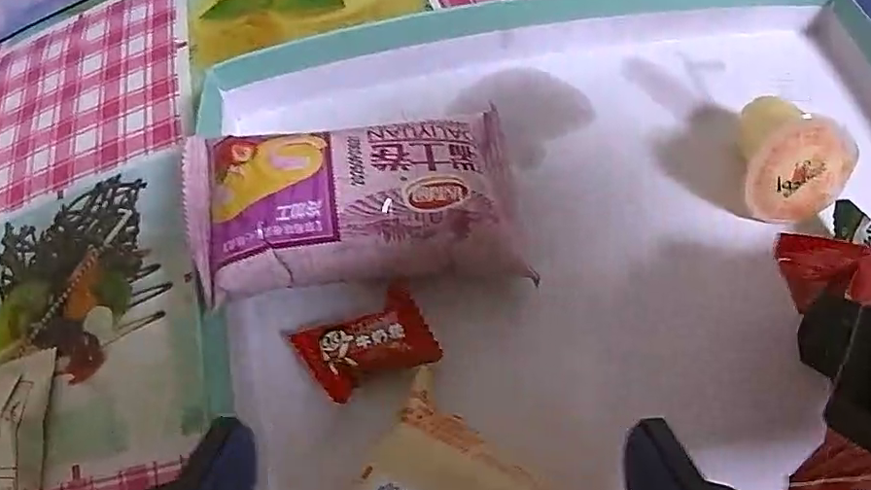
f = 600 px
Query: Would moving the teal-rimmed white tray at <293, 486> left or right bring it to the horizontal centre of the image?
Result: right
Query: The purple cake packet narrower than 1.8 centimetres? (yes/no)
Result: no
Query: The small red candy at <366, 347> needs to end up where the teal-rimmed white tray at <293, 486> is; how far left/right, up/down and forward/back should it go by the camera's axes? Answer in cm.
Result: left by 2.3, down by 4.3 and forward by 0.0
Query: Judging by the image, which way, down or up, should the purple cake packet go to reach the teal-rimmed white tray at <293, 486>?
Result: down
